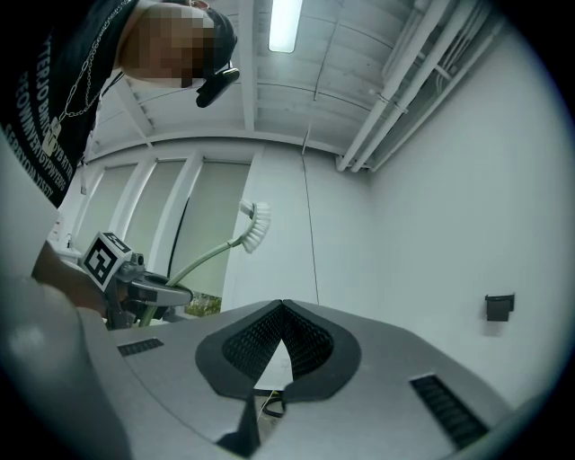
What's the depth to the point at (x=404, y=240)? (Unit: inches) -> 43.5 inches.
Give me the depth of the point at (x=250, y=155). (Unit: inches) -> 62.1 inches.
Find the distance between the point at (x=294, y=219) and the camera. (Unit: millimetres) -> 1345 millimetres.
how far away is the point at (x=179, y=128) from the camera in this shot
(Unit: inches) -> 51.6 inches.
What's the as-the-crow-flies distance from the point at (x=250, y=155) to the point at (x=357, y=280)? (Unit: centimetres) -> 191.1 centimetres.
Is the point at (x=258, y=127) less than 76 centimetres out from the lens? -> No.
